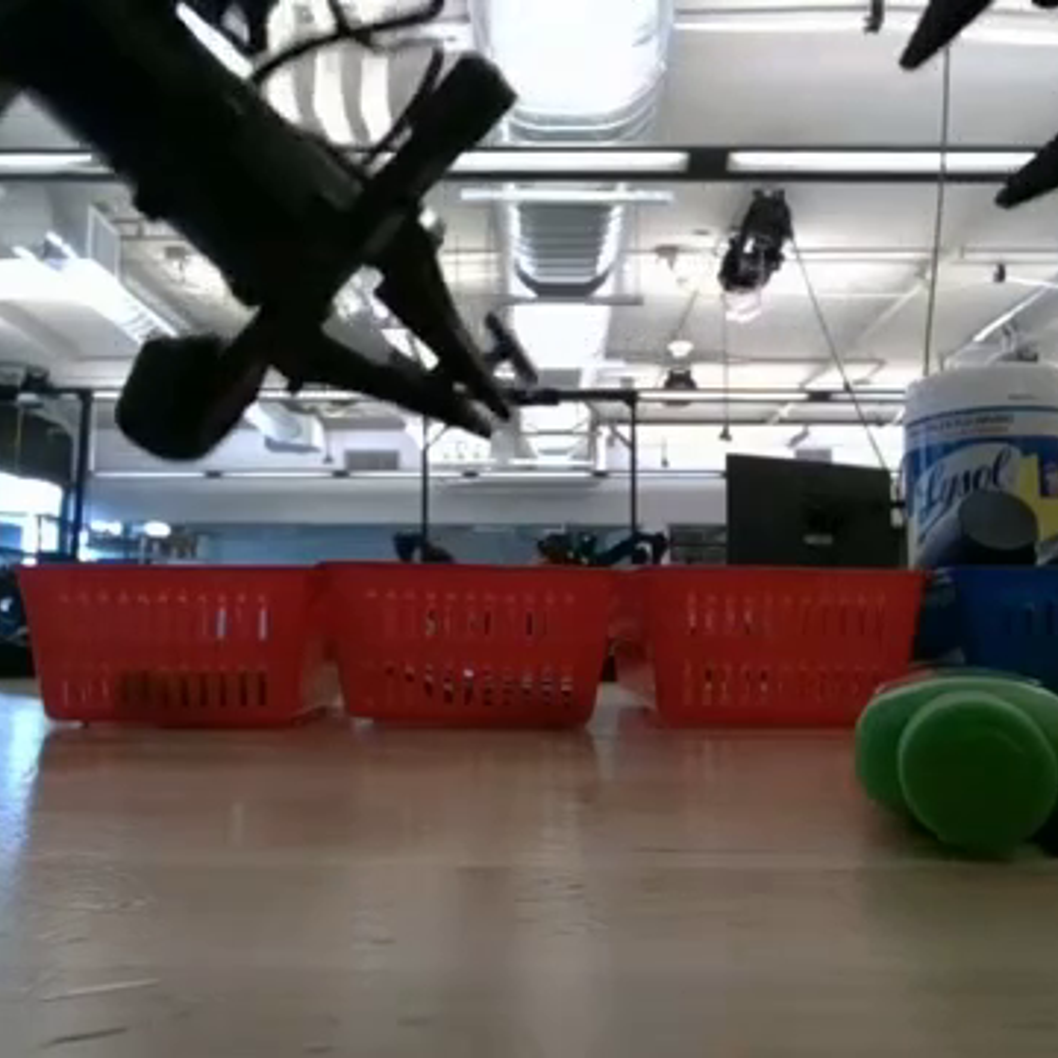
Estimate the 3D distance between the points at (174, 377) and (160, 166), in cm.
7.3
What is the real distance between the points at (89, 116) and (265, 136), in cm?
5.6
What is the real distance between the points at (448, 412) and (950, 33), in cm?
23.5
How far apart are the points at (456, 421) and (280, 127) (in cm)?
11.9
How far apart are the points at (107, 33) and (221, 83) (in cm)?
3.6
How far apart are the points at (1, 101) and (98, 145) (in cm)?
4.5
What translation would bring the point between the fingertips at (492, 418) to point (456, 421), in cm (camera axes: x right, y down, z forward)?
-1.3, 0.2, -1.0
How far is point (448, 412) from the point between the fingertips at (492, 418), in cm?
2.0
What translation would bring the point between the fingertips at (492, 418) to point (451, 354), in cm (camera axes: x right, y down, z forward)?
-1.4, -2.1, -2.7
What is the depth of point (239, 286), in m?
0.331
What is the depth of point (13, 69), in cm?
31.2
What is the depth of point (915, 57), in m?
0.363
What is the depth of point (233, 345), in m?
0.363
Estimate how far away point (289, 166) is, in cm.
32.4
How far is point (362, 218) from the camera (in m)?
0.333
